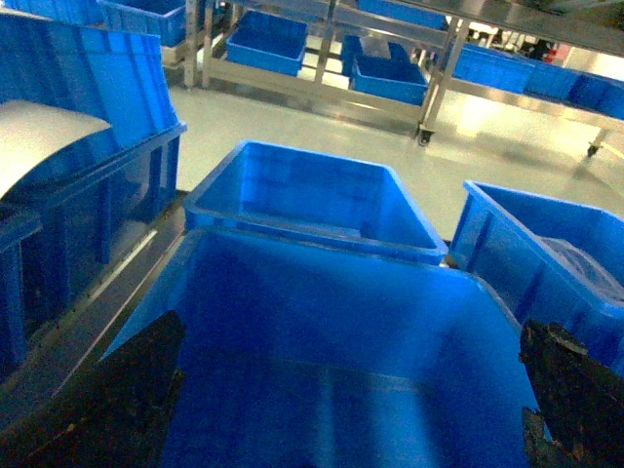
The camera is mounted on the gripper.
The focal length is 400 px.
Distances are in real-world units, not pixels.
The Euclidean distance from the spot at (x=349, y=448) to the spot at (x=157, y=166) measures 56.3 centimetres.
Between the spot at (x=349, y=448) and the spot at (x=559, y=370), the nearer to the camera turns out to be the spot at (x=559, y=370).
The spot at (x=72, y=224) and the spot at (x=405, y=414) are 44.1 centimetres apart.
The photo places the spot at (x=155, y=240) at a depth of 66.8 centimetres.
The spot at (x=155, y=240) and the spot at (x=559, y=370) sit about 67.2 centimetres from each other.
